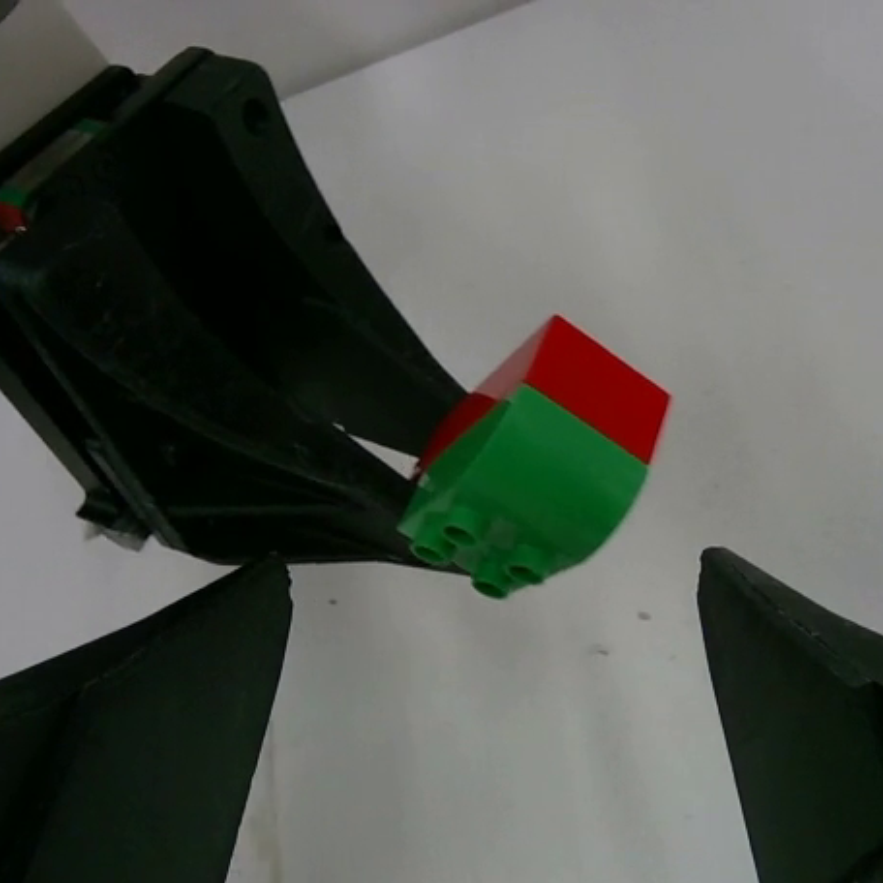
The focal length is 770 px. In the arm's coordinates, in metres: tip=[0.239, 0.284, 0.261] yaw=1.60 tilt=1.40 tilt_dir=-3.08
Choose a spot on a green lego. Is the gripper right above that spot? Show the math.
Green lego: at (531, 488)
Spot straight below the gripper: (629, 763)
Offset right in the image: about 0.009 m (measured in the arm's xy plane; from this camera angle, the point appears left of the landing spot)
Offset up in the image: about 0.013 m
Image right, in the arm's axes = (cos(yaw), sin(yaw)) = (cos(1.60), sin(1.60)) = (-0.029, 1.000)
Image up, in the arm's axes = (-sin(yaw), cos(yaw)) = (-1.000, -0.029)
Move = offset right * image right + offset up * image up = 0.009 * (-0.029, 1.000) + 0.013 * (-1.000, -0.029) = (-0.013, 0.009) m
New position = tip + move = (0.239, 0.284) + (-0.013, 0.009) = (0.226, 0.293) m
Length of the move = sqrt((-0.013)^2 + 0.009^2) = 0.016 m
Lined up (within 0.02 m)? 0.016 < 0.02, so yes
